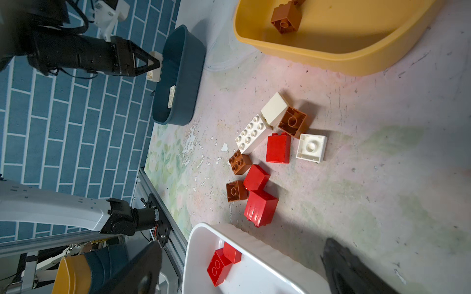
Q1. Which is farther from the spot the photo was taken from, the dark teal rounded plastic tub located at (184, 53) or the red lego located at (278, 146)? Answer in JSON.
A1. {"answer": "dark teal rounded plastic tub"}

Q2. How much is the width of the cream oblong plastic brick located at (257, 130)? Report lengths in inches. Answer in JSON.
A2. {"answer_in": 1.4}

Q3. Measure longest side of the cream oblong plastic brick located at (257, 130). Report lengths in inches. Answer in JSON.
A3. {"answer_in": 2.6}

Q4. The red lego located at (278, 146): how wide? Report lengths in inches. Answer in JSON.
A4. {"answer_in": 1.3}

